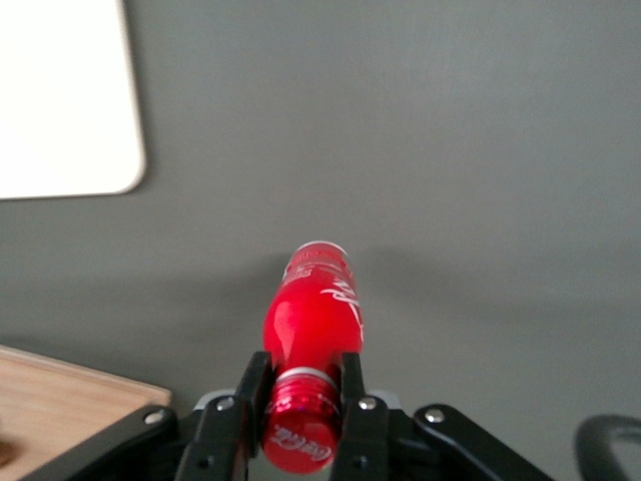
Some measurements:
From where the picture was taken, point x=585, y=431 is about 44.6 centimeters away.
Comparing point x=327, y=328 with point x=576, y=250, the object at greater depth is point x=576, y=250.
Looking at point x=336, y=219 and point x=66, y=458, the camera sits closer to point x=66, y=458.
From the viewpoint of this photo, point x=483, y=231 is 39.7 centimeters away.
